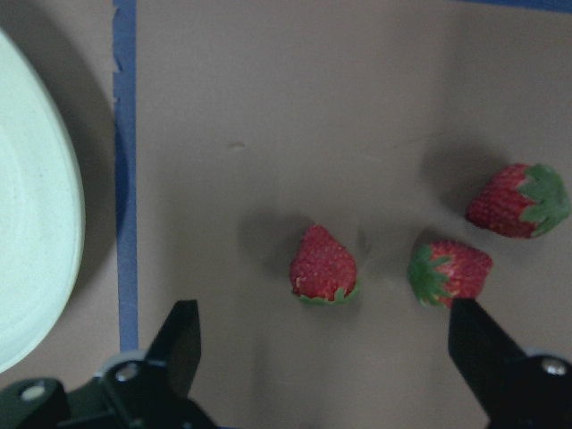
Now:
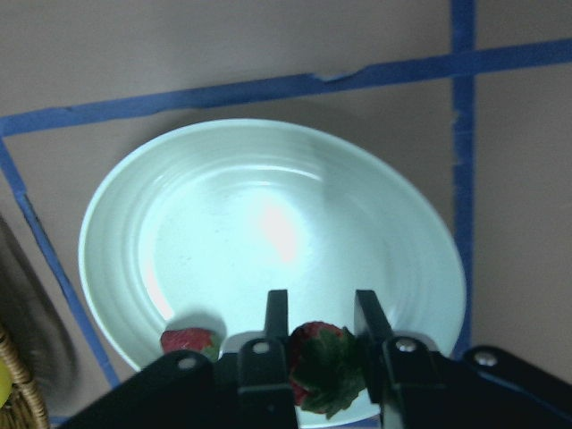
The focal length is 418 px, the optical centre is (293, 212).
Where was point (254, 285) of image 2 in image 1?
out of view
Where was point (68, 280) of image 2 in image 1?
out of view
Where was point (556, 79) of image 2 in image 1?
out of view
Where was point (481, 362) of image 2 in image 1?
on the gripper
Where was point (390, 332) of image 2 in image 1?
on the gripper
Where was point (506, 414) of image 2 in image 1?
on the gripper
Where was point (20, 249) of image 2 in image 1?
out of view
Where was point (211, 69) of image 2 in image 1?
out of view
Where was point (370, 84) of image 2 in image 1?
out of view
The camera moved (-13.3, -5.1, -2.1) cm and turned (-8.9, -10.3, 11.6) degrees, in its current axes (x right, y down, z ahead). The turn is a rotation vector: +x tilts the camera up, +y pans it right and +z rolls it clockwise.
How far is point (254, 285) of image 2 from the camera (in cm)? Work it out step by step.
Match in image 1: out of view, so can't triangulate
Depth: about 23.9 cm
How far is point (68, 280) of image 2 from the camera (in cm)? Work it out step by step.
Match in image 1: out of view, so can't triangulate
Depth: about 26.2 cm
